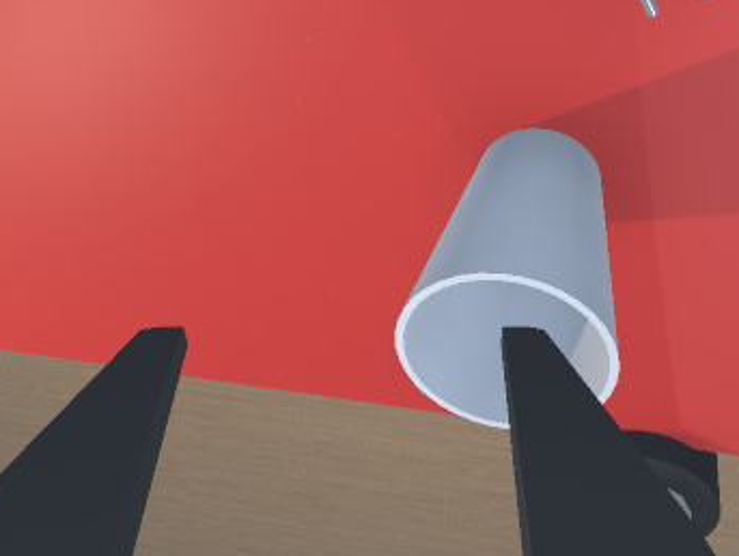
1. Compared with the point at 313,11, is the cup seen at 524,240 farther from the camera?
No
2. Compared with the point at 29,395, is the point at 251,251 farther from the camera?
No
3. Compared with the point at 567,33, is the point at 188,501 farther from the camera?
Yes
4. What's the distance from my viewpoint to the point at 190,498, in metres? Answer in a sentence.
In camera coordinates, the point at 190,498 has a depth of 2.27 m.
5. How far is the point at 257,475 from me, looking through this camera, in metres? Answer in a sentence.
The picture puts the point at 257,475 at a depth of 2.10 m.
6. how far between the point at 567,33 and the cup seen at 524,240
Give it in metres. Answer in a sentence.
The vector from the point at 567,33 to the cup seen at 524,240 has a length of 0.09 m.
